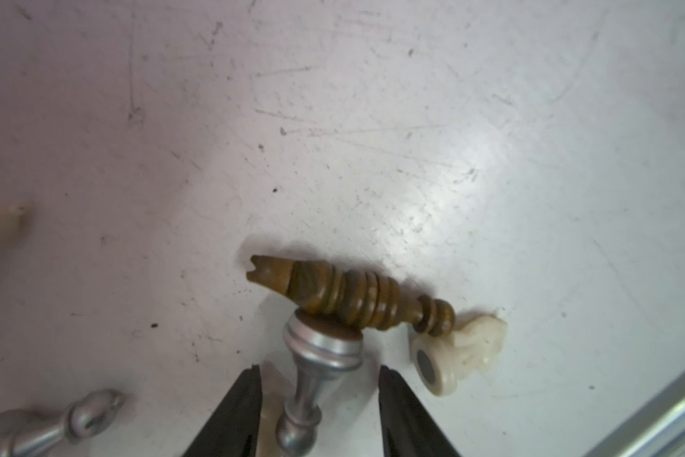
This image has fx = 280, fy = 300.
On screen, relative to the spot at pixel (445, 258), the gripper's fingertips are lower.
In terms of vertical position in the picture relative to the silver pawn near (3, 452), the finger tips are further up.
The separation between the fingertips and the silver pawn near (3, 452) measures 10.1 cm.
